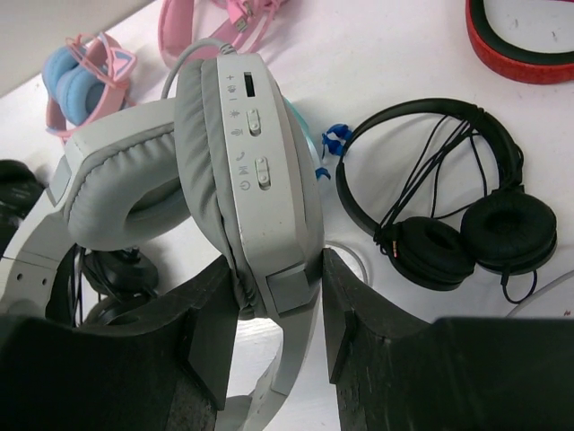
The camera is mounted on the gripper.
Input: Quick one: depth of the headphones @ <256, 179>?
Output: I'd estimate 12.2 cm.
Input: Say how far point <260, 97> is from point <271, 251>.
Output: Roughly 6.0 cm in a straight line.
Input: camera to the tabletop @ <387, 63> distance pls
Output: That's 39.0 cm.
Input: Estimate the distance between the camera and point <154, 22>.
Output: I'd say 53.5 cm.
Input: How much distance separates the camera from point <260, 97>?
Output: I'd say 13.4 cm.
